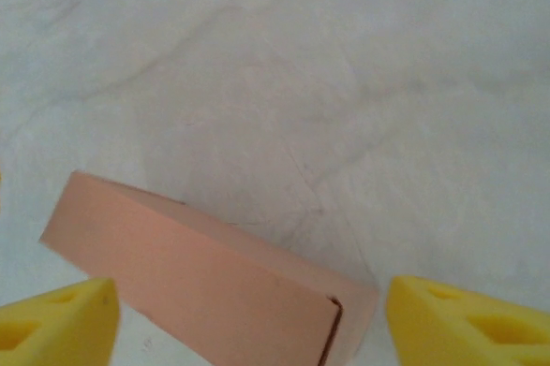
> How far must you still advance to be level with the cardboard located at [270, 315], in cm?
approximately 2.2 cm
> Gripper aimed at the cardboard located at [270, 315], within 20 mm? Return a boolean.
false
